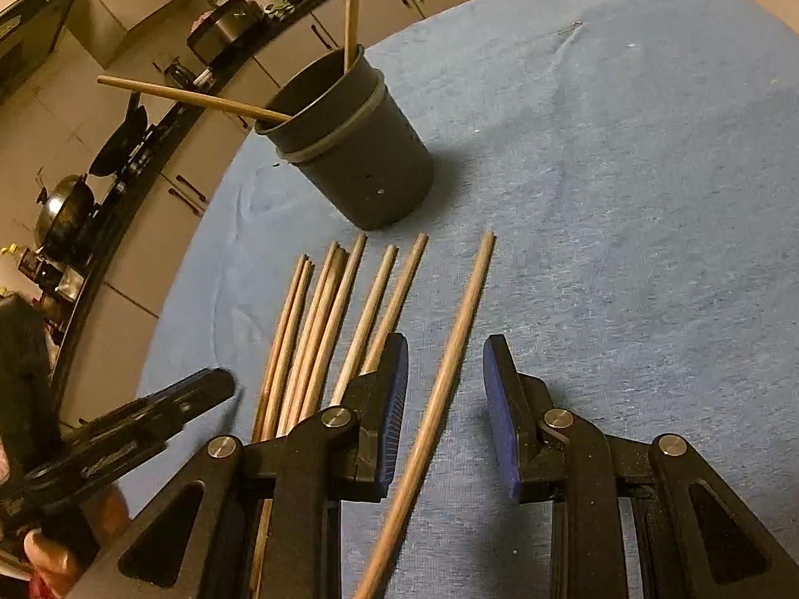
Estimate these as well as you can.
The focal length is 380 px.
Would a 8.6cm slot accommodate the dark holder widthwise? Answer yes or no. Yes.
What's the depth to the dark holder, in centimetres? 19.8cm.
